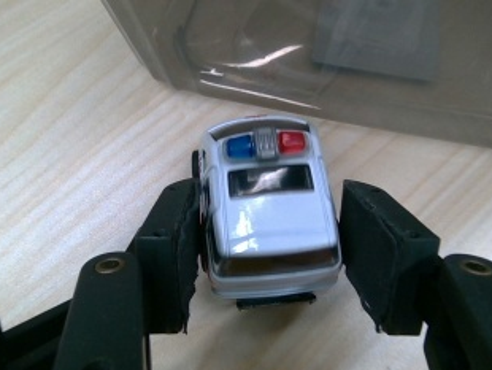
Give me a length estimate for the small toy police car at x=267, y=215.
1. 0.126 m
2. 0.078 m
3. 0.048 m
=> 3.
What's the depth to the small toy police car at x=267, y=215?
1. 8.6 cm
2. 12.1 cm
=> 1.
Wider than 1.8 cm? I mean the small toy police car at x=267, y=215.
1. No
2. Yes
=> 2.
